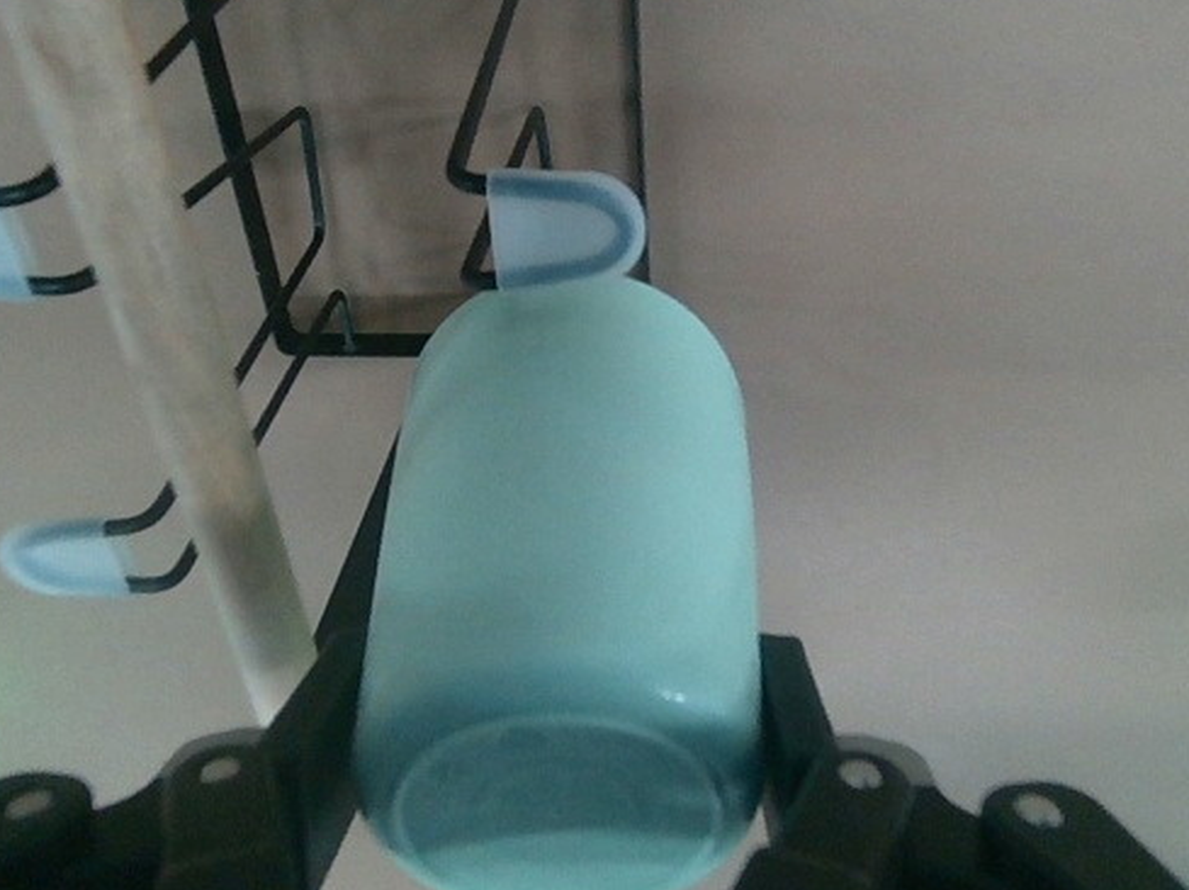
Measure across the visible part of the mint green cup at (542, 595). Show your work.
Real size ≈ 5.6 cm
Edges: (375, 595), (754, 595)
Apparent size = 754 - 375 = 379 px
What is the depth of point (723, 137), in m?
0.292
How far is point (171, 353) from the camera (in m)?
0.127
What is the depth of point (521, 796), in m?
0.123
